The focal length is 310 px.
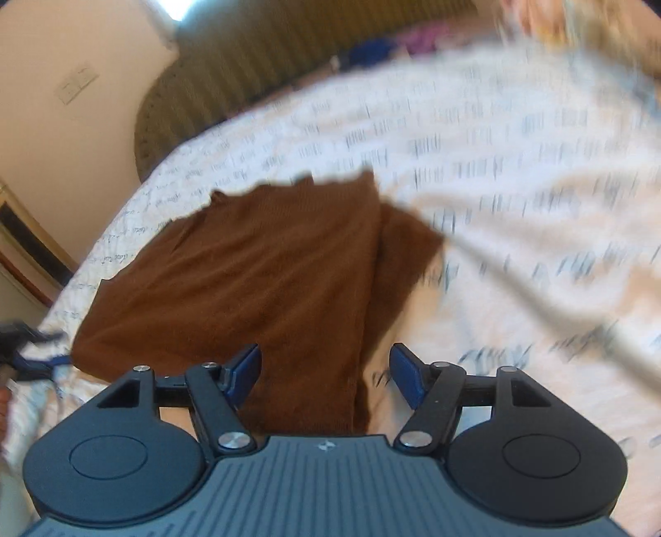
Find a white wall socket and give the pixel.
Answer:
(75, 82)

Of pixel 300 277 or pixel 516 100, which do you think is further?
pixel 516 100

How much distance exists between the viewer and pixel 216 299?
241 mm

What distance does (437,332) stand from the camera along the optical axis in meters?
0.174

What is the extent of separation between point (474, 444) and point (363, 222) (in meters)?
0.194

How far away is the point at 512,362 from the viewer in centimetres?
14.2

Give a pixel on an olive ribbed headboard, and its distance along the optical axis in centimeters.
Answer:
(257, 70), 101.8 centimeters

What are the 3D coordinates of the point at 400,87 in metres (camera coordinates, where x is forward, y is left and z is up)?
(0.438, -0.125, 0.318)

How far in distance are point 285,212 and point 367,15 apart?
141.2 centimetres

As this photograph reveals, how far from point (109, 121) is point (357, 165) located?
3.631 ft

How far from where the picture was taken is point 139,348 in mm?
233

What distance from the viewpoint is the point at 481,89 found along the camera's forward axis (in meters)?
0.339

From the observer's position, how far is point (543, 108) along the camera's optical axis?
0.254 meters

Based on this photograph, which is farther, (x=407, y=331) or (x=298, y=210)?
(x=298, y=210)

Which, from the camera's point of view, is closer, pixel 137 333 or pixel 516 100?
pixel 137 333

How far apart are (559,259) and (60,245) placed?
4.702 feet

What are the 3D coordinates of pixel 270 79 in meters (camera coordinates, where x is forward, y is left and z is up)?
(1.065, 0.226, 0.808)

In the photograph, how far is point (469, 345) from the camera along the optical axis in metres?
0.160

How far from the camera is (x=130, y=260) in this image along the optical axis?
0.454 m
